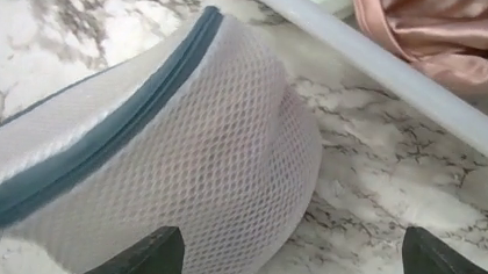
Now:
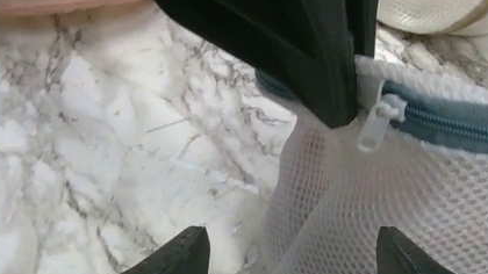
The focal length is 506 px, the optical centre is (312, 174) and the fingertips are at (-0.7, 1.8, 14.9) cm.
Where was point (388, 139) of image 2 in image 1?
[22, 227]
